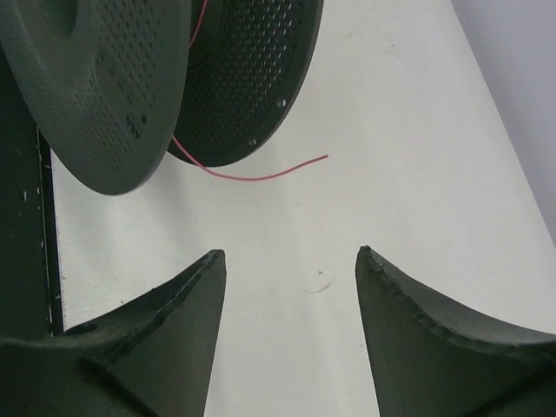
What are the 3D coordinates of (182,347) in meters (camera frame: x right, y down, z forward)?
(-0.023, 0.033, 0.090)

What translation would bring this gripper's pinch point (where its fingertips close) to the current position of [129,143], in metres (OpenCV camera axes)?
(-0.066, -0.046, 0.009)

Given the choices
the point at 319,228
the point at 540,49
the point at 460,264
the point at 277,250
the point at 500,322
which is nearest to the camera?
the point at 500,322

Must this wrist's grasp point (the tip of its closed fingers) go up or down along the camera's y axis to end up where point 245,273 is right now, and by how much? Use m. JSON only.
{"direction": "down", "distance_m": 0.042}

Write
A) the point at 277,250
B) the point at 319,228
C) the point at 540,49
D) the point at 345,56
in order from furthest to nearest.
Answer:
the point at 540,49, the point at 345,56, the point at 319,228, the point at 277,250

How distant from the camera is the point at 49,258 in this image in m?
0.29

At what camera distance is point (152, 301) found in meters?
0.09

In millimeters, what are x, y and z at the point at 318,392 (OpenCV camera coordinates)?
(38, 171, 345)

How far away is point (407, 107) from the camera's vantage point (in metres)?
0.55

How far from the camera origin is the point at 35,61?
0.21 metres

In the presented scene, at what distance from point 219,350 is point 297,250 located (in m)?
0.12

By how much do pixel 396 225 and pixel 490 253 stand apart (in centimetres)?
17.3

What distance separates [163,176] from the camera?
0.35 m

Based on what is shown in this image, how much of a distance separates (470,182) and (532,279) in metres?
0.17

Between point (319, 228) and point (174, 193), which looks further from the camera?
point (319, 228)

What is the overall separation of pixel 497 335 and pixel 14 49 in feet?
0.92

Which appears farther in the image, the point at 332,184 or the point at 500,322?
the point at 332,184

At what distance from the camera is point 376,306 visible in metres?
0.11

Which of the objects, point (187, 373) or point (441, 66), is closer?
point (187, 373)

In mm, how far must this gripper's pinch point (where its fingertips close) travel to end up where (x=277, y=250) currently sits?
230

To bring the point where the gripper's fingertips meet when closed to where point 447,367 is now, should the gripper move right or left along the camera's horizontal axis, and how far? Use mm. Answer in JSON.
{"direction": "right", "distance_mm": 23}

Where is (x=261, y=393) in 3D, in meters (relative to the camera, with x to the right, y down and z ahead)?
(-0.014, 0.161, 0.323)

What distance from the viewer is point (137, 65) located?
0.449 ft

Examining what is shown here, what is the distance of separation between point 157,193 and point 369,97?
0.33 meters

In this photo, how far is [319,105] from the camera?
1.556 feet

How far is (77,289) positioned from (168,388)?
252mm

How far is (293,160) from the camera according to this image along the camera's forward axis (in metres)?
0.43
